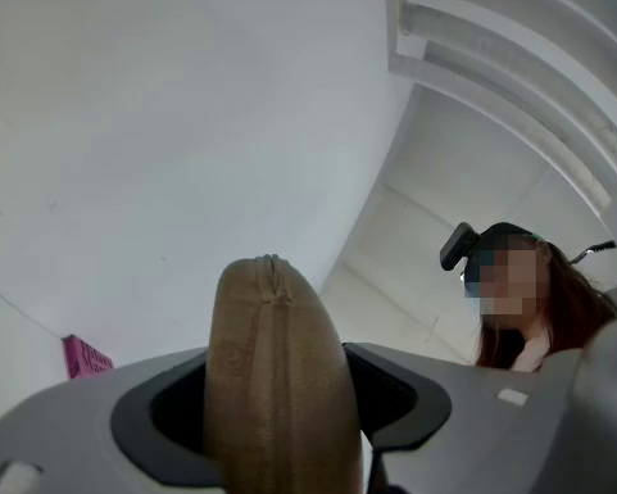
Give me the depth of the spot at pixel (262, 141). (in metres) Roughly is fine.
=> About 0.43 meters
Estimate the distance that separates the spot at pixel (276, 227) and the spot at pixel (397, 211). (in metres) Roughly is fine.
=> About 1.73 meters
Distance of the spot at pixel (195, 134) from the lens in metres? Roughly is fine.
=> About 0.29 meters
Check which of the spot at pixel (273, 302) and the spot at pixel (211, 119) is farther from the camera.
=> The spot at pixel (211, 119)
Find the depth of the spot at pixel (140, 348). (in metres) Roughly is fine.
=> About 0.45 meters
